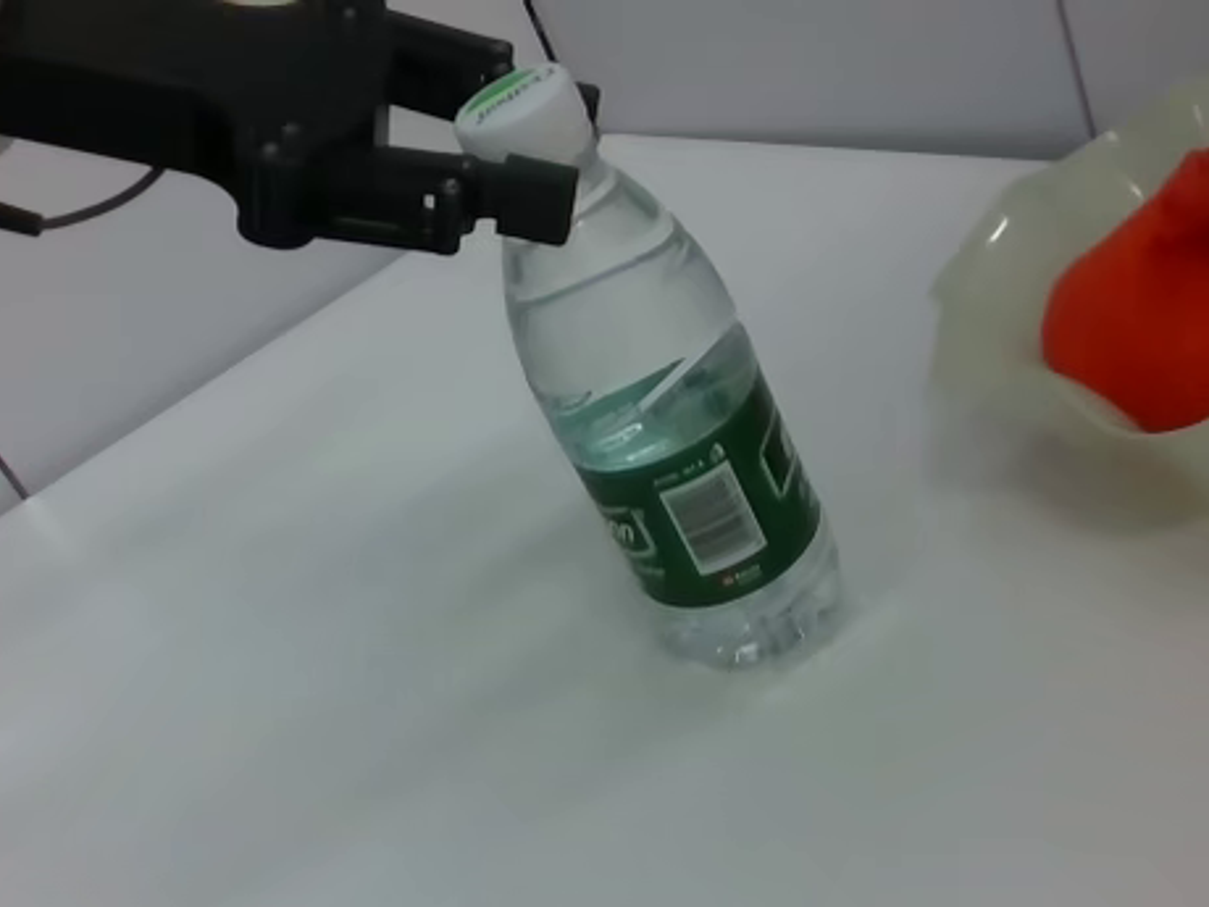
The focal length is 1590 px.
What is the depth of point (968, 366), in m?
0.488
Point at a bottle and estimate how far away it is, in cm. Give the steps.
Location: (634, 353)
Opposite edges: (500, 80), (788, 656)
Apparent span = √((788 - 500)² + (656 - 80)²) = 644 px
Real span ≈ 17.9 cm
Depth = focal length × real span / apparent span = 1590 × 17.9 / 644 = 44.2 cm
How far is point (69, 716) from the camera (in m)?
0.648
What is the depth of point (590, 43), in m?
0.933
